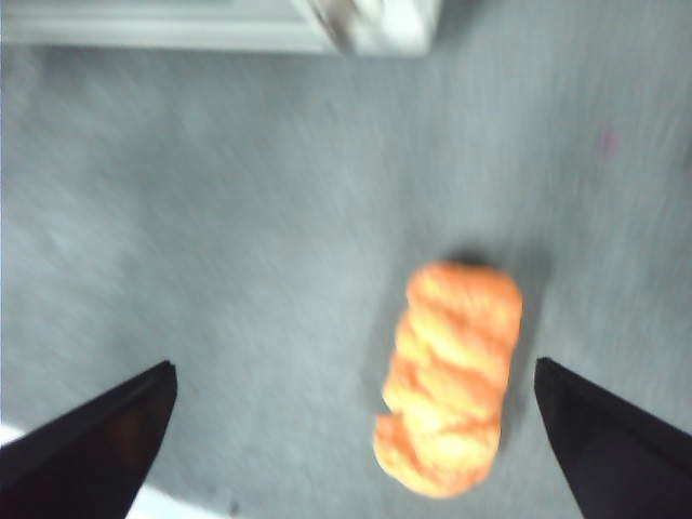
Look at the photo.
1. How far in front of the tool tip does the bread sit along the approach axis, ignoring sideways offset?
8.7 cm
2. Side offset from my fingertips to the bread?
right: 4.3 cm
3. In image space from the wrist cam, does the gripper go up or down toward the bread?
down
